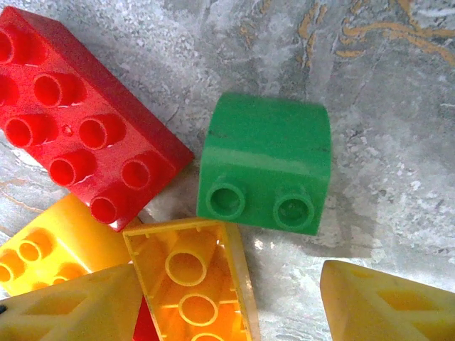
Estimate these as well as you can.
Reading the image line by line, starting at the top like a page of text, which of the orange lego near x=64, y=245 or the red lego near x=102, y=145 comes later?
[A] the orange lego [B] the red lego
[A] the orange lego

When the orange lego near x=64, y=245 is pulled away from the yellow lego near x=190, y=263, which side of the orange lego near x=64, y=245 goes last, left or right?
[A] left [B] right
[B] right

If this photo were printed on thin paper and held up to a light, would the red lego near x=102, y=145 look to the left or right of the yellow lego near x=190, y=263 when seen from the back?
[A] right [B] left
[A] right

